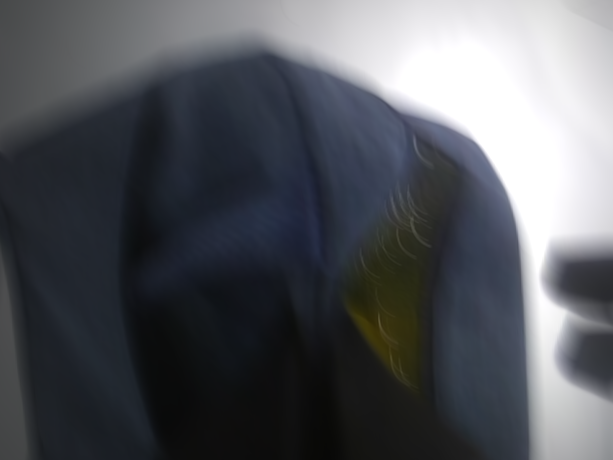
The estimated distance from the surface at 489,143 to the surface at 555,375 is 0.233 meters.
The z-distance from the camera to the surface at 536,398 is 0.445 meters.
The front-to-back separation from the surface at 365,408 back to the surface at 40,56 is 0.189 meters.
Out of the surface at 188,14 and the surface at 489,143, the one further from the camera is the surface at 489,143.
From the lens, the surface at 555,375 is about 0.461 meters away.
